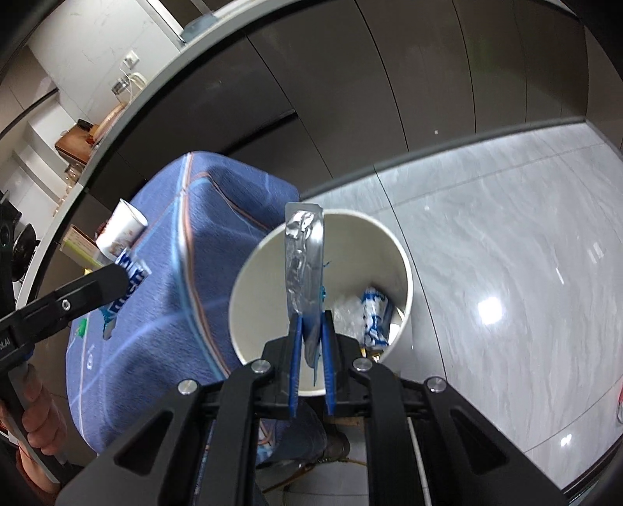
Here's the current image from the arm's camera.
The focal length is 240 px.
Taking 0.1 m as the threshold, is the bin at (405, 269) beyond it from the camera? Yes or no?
Yes.
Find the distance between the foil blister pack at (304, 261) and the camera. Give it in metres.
0.118
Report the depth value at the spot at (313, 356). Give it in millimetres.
125
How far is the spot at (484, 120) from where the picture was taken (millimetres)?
669
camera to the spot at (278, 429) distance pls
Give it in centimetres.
23.2
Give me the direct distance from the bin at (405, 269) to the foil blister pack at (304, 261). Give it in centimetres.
10.8
